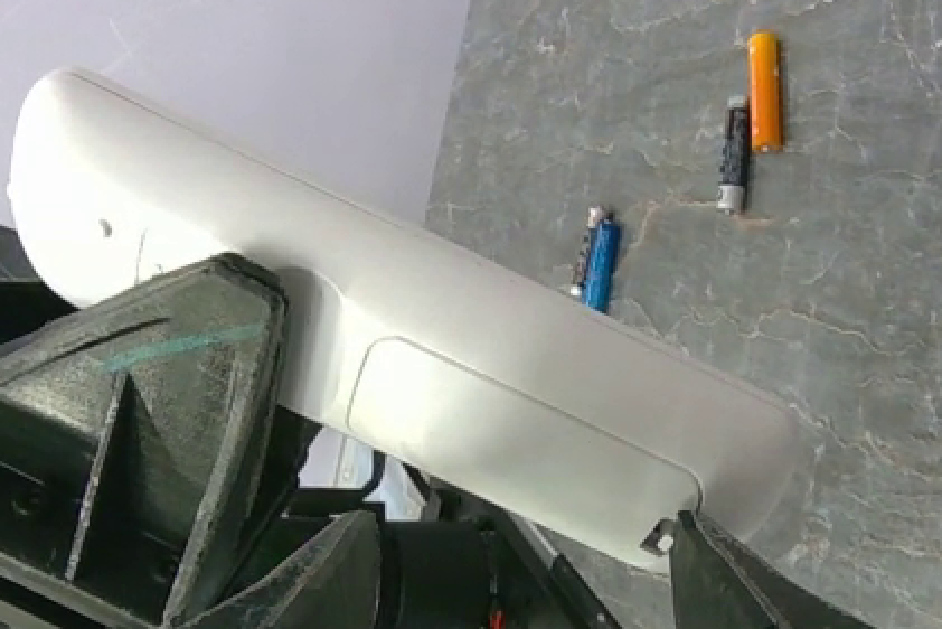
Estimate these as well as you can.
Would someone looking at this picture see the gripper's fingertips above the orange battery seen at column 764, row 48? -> no
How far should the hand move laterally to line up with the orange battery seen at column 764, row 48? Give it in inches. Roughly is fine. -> right 3 inches
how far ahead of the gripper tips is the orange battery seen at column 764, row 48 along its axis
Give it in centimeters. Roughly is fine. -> 22 centimeters
